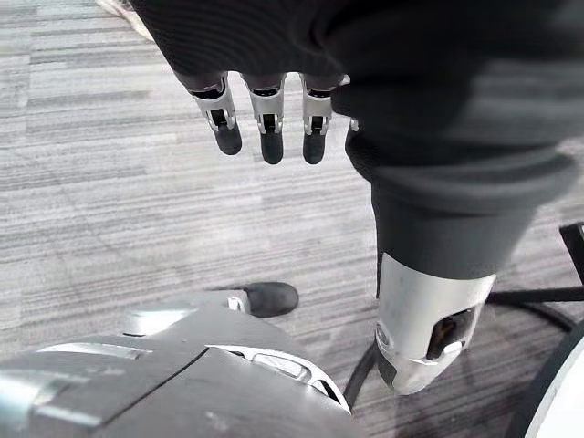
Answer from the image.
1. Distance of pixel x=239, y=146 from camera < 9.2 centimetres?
nope
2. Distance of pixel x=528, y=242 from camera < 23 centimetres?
nope
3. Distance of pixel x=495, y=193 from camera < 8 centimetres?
yep
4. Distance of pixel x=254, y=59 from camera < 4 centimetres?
nope
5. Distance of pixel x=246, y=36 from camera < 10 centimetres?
yep
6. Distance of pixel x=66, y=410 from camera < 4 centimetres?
nope
